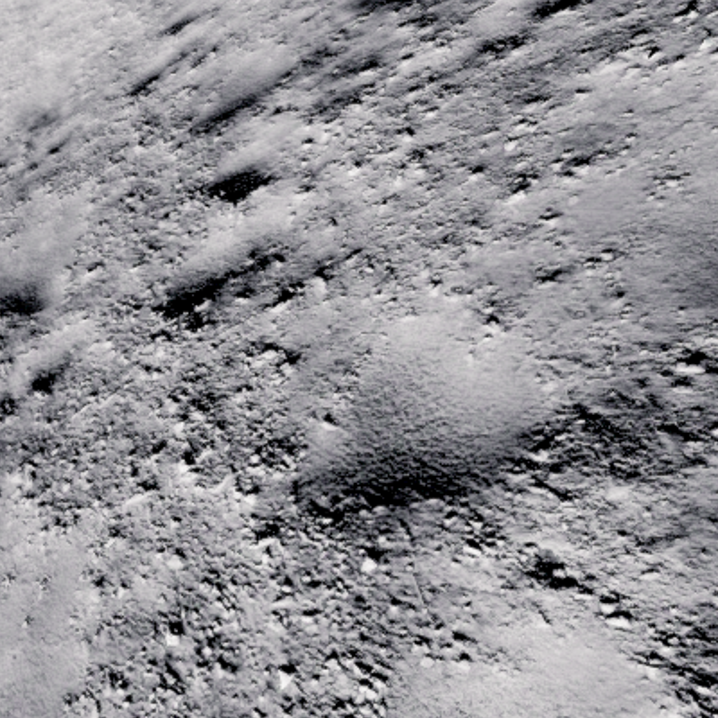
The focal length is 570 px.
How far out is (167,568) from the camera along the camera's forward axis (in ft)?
8.29

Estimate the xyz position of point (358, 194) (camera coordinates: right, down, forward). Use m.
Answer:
(-0.02, -0.95, 3.60)

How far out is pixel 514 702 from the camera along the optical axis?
158 centimetres

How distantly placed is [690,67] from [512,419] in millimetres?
1869

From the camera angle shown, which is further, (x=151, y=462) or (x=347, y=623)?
(x=151, y=462)

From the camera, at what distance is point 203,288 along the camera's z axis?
385cm

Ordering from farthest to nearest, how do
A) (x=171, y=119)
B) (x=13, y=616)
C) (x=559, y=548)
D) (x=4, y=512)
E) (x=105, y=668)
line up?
(x=171, y=119) → (x=4, y=512) → (x=13, y=616) → (x=105, y=668) → (x=559, y=548)

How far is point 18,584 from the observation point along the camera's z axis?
293 centimetres

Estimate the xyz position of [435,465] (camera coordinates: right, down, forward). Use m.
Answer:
(0.29, 0.42, 2.18)

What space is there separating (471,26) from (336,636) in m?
3.80

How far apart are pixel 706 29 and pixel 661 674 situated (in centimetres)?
283

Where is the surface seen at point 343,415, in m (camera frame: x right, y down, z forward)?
(-0.07, 0.27, 2.56)

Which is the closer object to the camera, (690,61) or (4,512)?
(690,61)

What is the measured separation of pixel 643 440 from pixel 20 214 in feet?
22.0

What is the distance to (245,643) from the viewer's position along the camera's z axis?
2108 millimetres

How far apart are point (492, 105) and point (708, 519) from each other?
8.50 ft

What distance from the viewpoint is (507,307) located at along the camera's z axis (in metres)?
2.48

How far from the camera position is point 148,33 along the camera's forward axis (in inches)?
307

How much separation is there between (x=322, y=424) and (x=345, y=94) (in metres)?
2.77

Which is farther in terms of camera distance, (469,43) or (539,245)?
(469,43)

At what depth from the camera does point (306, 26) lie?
5366mm

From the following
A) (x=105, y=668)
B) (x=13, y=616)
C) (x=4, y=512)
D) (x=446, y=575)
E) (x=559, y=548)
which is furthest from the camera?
(x=4, y=512)

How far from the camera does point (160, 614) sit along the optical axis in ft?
7.81
